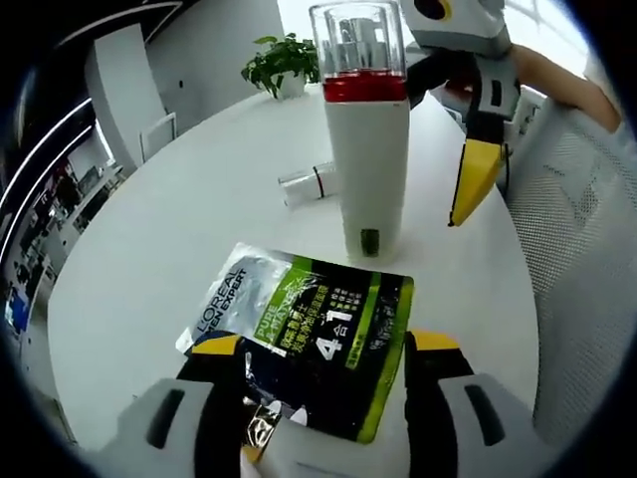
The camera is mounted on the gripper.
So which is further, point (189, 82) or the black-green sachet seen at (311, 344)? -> Point (189, 82)
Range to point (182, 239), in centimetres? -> 21.9 centimetres
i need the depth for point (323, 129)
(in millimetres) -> 377 millimetres
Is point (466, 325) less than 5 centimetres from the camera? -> No
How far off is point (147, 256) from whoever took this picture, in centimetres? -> 21.1 centimetres
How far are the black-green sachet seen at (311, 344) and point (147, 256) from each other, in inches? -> 10.0 inches
